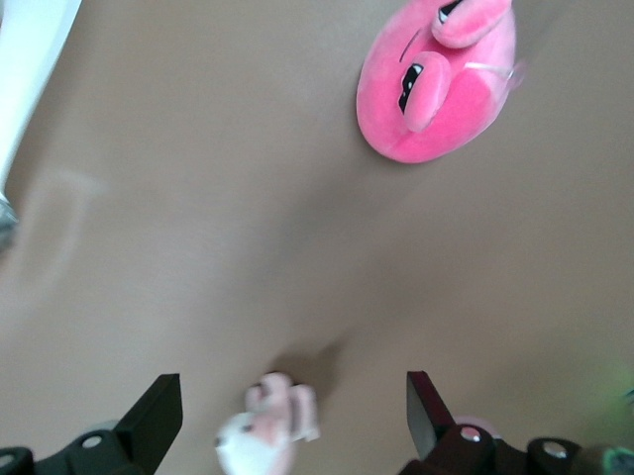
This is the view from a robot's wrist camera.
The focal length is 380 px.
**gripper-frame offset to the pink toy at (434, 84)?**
Right by 10.4 centimetres, up by 16.6 centimetres, forward by 15.9 centimetres.

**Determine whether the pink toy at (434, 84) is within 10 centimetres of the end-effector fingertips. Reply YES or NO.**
NO.

